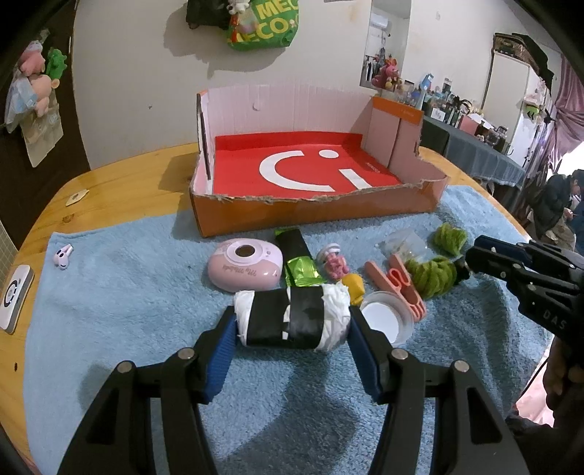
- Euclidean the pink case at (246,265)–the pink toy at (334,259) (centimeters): 6.3
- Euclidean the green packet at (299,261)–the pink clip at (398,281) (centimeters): 7.6
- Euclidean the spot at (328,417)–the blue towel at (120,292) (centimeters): 17.4
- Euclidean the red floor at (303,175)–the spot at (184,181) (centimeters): 15.9
